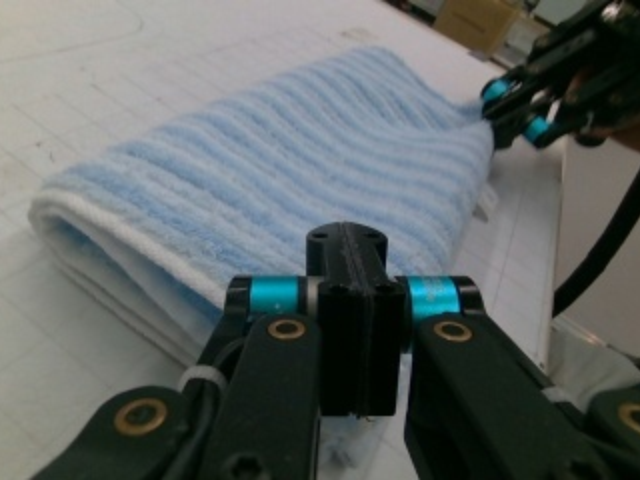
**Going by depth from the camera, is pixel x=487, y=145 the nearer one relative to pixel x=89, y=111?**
no

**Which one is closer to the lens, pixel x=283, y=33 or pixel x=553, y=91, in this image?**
pixel x=553, y=91

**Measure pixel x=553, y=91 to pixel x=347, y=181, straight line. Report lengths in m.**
0.166

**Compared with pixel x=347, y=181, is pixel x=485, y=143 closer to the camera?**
no

